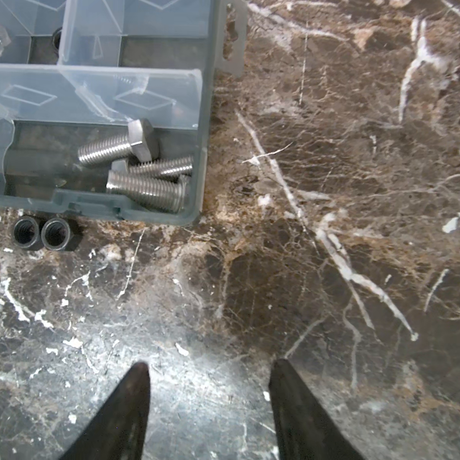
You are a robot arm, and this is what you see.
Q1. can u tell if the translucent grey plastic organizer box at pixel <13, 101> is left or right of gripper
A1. left

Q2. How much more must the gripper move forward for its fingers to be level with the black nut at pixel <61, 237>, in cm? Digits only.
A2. 9.8

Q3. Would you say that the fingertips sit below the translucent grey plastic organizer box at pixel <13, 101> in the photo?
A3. yes

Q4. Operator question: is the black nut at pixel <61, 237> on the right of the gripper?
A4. no

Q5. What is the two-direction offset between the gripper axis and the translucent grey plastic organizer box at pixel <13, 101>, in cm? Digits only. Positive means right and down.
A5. [-12.3, -8.0]

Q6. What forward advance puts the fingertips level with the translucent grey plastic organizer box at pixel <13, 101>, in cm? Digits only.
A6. 11.9

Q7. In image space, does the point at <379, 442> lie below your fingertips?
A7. yes

